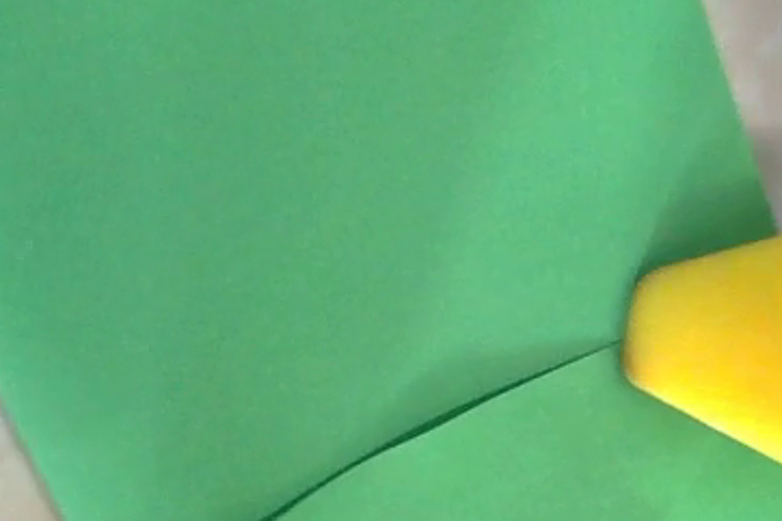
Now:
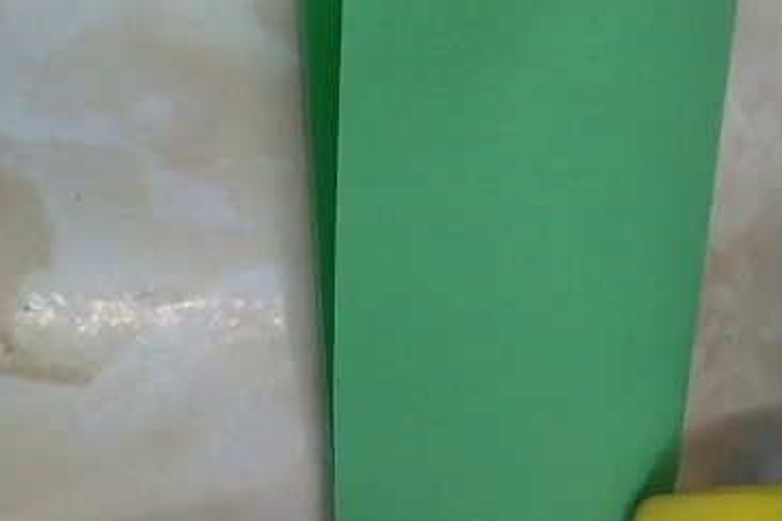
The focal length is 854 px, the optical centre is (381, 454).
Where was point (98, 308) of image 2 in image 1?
out of view
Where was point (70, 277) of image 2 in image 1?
out of view
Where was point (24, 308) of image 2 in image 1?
out of view
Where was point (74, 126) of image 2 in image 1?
out of view
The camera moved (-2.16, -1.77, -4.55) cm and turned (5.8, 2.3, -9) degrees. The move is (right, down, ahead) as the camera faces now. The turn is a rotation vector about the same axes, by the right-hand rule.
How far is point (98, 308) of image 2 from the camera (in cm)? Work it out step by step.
Same point in image 1: out of view, so can't triangulate
Depth: about 10.6 cm
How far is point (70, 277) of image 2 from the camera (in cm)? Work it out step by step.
Same point in image 1: out of view, so can't triangulate
Depth: about 10.3 cm
